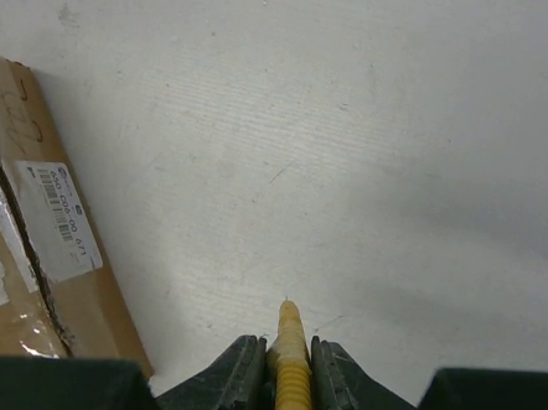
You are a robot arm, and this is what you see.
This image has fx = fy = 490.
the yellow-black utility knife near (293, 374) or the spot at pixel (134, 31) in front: yellow-black utility knife near (293, 374)
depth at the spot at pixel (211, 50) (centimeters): 30.5
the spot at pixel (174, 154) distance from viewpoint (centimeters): 32.1
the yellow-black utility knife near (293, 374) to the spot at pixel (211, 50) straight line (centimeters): 24.0
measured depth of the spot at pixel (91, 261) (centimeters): 31.9
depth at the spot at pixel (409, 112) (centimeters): 28.6
